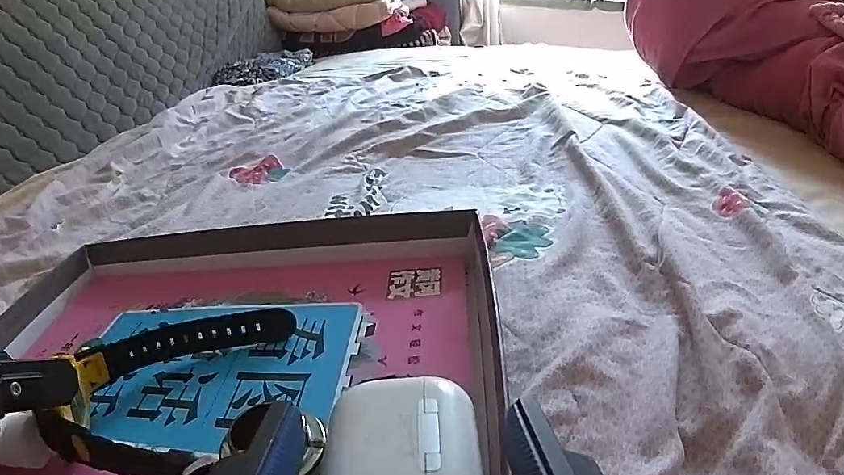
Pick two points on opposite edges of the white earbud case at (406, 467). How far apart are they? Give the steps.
True size ≈ 4.4 cm
Endpoints: (320, 473), (484, 463)
Apparent size = √((484 − 320)² + (473 − 463)²) = 164 px
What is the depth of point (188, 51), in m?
1.180
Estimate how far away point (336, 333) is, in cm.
25.3
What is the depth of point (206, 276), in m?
0.320
